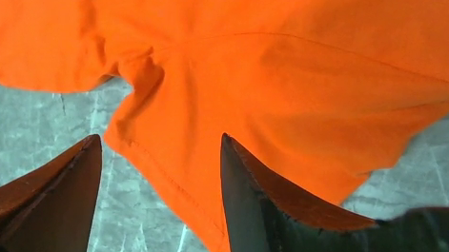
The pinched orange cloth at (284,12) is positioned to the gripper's right.
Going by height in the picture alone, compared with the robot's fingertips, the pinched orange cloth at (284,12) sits higher.
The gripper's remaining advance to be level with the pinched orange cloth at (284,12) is 7.4 cm.
